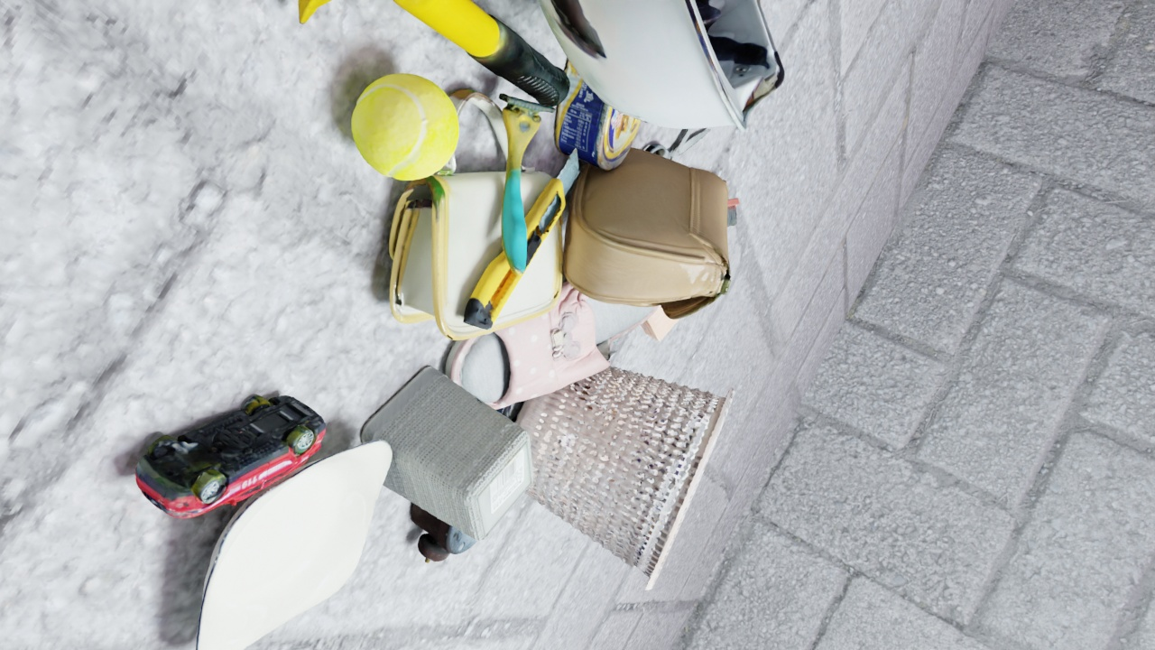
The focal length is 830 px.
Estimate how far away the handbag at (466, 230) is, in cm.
64.0
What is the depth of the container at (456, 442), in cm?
69.9
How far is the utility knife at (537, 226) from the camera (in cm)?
64.0
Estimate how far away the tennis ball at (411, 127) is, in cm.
51.5
